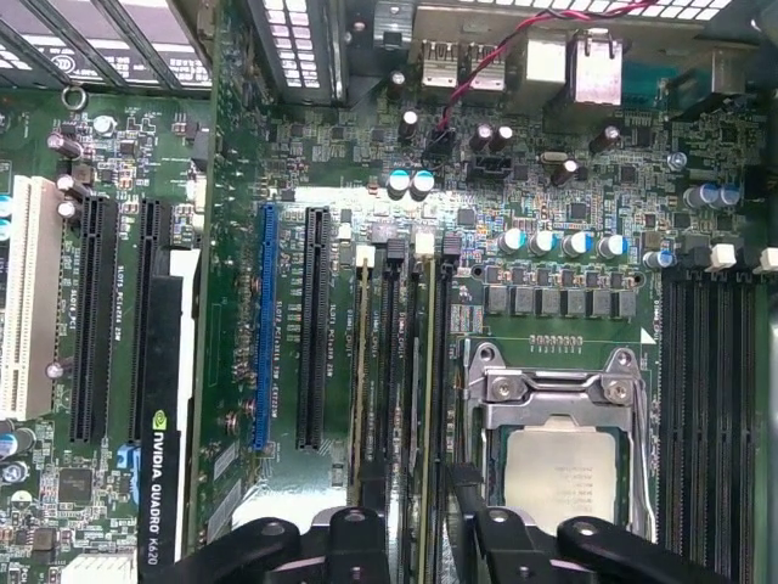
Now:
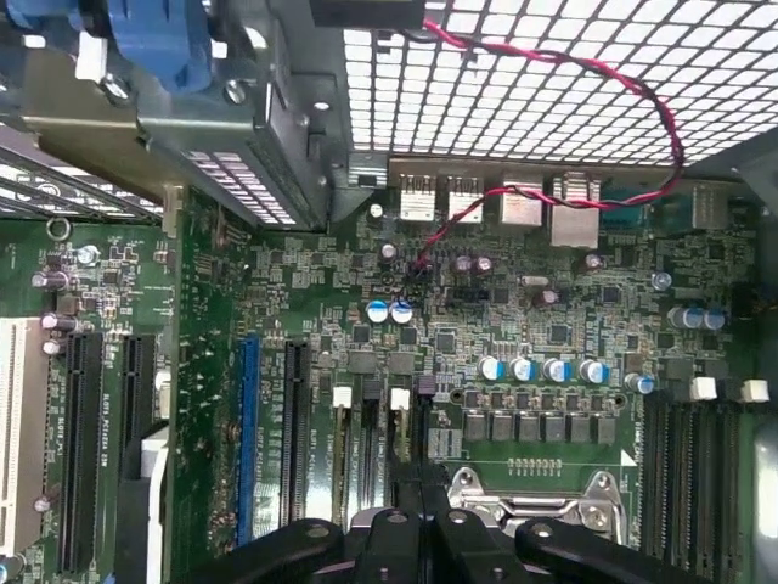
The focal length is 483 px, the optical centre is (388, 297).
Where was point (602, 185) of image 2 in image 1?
[623, 49]
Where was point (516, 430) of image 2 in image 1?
[537, 305]
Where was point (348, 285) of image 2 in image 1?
[368, 159]
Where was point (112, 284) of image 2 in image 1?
[128, 155]
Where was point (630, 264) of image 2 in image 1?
[646, 145]
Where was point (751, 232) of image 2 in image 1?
[763, 117]
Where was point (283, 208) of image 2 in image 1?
[313, 50]
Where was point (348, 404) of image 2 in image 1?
[370, 264]
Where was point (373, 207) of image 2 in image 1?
[395, 77]
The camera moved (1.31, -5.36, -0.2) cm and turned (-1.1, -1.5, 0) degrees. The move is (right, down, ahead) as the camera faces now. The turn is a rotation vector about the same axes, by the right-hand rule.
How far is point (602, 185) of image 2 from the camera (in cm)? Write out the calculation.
In image 1: (623, 49)
Lens distortion: small
With the camera's turn undone = (623, 49) rotated by (1.1, 1.5, 0) degrees = (641, 34)
Parallax in y = 34 - 185 = -151 px
Pixels from centre = 34 - 297 = -263 px
Depth = (focal length * move down - pixels from centre * move ahead) / parallax = (483 * (-5.36) - (-263) * (-0.2)) / (-151) = (-2588.88 - 52.6) / (-151) = -2641.48 / (-151) = 17.5 cm
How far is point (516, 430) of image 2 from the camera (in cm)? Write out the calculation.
In image 1: (537, 305)
Lens distortion: small
With the camera's turn undone = (537, 305) rotated by (1.1, 1.5, 0) degrees = (551, 296)
Parallax in y = 296 - 430 = -134 px
Pixels from centre = 296 - 297 = -1 px
Depth = (focal length * move down - pixels from centre * move ahead) / parallax = (483 * (-5.36) - (-1) * (-0.2)) / (-134) = (-2588.88 - 0.2) / (-134) = -2589.08 / (-134) = 19.3 cm
